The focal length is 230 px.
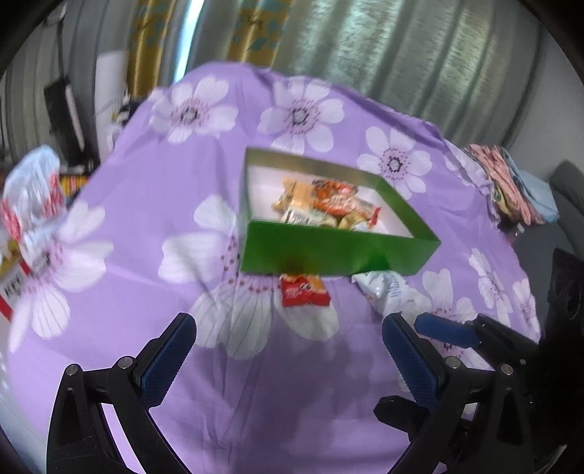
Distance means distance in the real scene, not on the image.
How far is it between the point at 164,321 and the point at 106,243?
0.441 feet

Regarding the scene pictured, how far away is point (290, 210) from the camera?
0.271m

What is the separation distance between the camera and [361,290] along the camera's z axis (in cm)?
27.7

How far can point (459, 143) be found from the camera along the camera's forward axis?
2.985ft

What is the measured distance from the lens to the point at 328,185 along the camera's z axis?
1.024 ft

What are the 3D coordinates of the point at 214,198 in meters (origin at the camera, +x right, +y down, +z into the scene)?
(-0.108, -0.073, 0.303)

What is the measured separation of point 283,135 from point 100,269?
0.505m

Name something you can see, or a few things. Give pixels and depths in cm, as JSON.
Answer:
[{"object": "red-orange snack packet", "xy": [305, 290], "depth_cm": 23.4}, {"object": "purple flowered cloth", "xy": [146, 310], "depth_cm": 18.2}, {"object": "green box", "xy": [329, 255], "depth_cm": 23.8}, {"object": "white packet", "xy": [389, 288], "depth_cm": 23.0}]

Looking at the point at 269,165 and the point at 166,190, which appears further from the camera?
the point at 269,165

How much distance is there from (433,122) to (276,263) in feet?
3.893

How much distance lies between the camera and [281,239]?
0.683 feet

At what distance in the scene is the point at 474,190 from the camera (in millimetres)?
518

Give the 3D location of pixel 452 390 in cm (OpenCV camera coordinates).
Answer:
(5.2, 4.5, 4.7)

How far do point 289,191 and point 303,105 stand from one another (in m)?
0.323

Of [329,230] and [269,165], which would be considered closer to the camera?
[329,230]

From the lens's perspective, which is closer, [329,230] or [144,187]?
[329,230]

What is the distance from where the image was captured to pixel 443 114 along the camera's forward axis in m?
0.801

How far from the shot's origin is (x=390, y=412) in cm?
7.3
